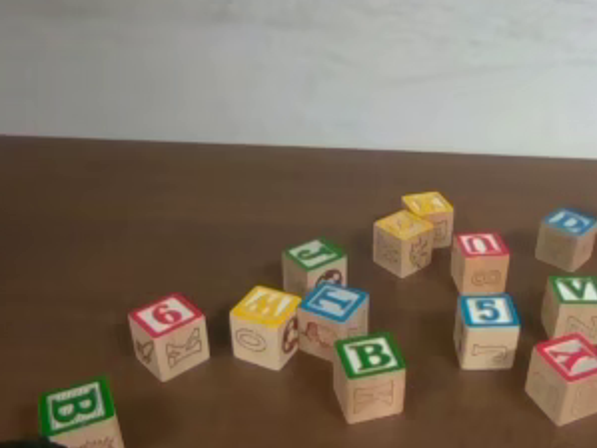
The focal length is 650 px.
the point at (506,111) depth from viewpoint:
0.59 meters
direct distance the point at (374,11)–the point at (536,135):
0.19 meters
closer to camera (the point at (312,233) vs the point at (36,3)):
the point at (312,233)
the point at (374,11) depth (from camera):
0.56 meters
